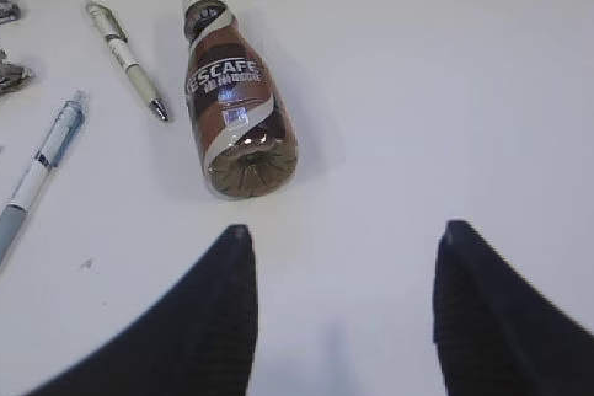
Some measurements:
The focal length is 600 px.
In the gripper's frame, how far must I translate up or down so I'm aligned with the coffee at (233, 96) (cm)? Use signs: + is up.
-6.5
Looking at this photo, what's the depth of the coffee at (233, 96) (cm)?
35.7
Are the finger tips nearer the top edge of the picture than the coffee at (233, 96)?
no
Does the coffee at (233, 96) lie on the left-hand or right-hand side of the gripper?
left
